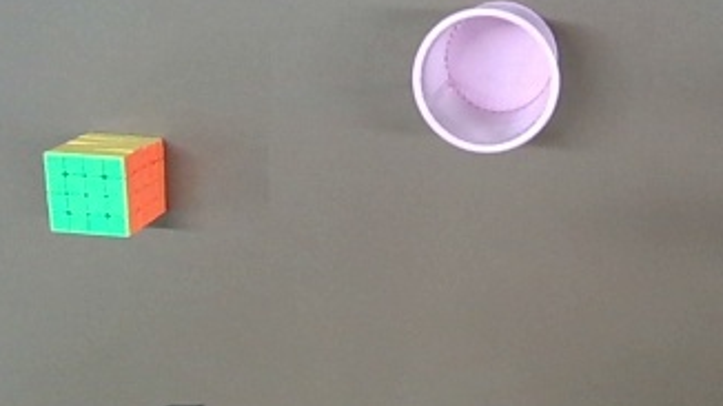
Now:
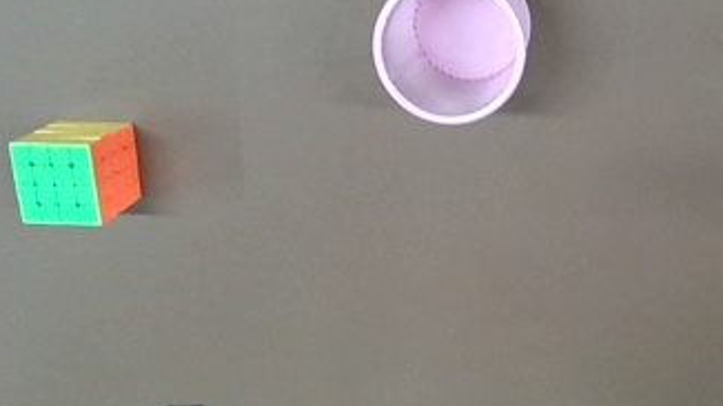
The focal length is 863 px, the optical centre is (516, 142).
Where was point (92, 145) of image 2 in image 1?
[125, 157]
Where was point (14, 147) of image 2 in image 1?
[49, 156]
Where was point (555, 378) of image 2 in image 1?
[563, 405]
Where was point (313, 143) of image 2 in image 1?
[340, 165]
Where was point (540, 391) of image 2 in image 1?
out of view
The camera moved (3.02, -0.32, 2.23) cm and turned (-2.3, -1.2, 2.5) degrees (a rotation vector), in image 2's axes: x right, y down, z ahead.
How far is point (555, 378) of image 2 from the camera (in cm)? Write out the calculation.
Same point in image 1: (563, 405)
Lens distortion: small
Corrected for the turn = (563, 405) rotated by (2.3, 1.2, -2.5) degrees = (591, 365)
Parallax in x = 591 - 555 = 36 px
Pixels from centre = 591 - 516 = 75 px
Depth = (focal length × move right - pixels from centre × move ahead) / parallax = (863 × 3.02 - 75 × 2.23) / 36 = (2606.26 - 167.25) / 36 = 2439.01 / 36 = 67.8 cm
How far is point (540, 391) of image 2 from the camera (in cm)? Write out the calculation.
Same point in image 1: out of view, so can't triangulate
Depth by eye ≈ 67.2 cm
